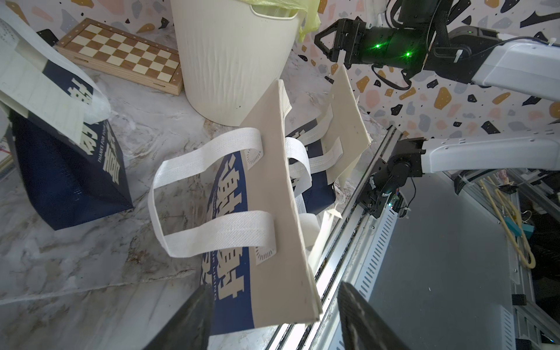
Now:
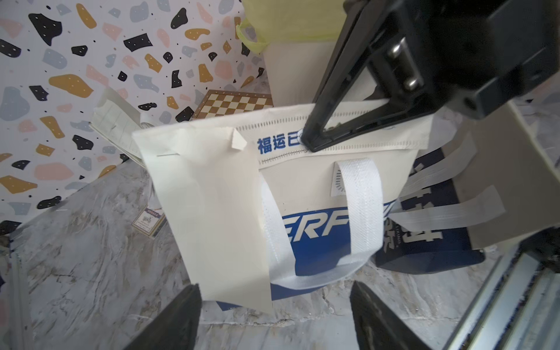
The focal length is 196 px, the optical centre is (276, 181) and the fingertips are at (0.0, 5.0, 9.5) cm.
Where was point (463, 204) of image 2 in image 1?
[325, 156]
